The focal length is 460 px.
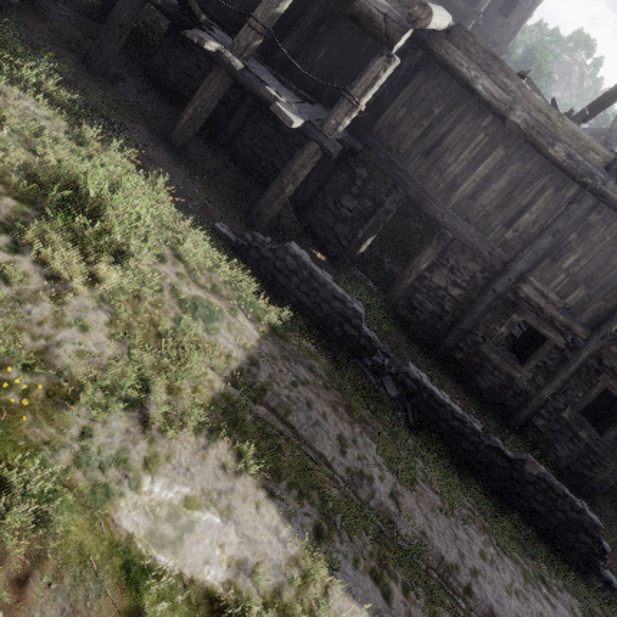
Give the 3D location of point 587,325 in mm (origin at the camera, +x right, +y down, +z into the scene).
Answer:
(6329, 339, 10473)

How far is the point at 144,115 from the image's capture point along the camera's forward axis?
932 centimetres

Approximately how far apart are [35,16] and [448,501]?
11940mm

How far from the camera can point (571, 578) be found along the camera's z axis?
26.1 ft

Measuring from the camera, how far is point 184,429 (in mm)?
4609

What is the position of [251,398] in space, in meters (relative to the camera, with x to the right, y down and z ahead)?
(-0.68, 1.05, 5.57)

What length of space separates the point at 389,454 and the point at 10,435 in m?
4.66

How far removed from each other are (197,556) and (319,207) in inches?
337

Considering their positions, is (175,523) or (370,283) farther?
(370,283)

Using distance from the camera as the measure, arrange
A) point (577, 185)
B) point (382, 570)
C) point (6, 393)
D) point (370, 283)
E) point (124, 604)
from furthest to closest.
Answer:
1. point (370, 283)
2. point (577, 185)
3. point (382, 570)
4. point (6, 393)
5. point (124, 604)

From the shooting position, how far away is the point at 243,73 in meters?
8.43

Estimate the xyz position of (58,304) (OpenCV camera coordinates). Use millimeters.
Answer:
(-2522, -51, 4635)

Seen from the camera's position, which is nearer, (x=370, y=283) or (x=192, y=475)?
(x=192, y=475)

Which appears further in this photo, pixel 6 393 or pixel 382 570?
pixel 382 570

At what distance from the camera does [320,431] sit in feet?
20.2

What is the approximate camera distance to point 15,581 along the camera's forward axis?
312 centimetres

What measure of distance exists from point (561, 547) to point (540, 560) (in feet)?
5.39

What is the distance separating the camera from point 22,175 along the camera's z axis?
5537 millimetres

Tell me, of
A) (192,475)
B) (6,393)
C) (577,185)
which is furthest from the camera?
(577,185)

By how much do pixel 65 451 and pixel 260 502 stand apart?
1899 millimetres

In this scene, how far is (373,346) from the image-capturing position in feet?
26.6

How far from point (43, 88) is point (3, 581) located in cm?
716

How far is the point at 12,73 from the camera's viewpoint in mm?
6469
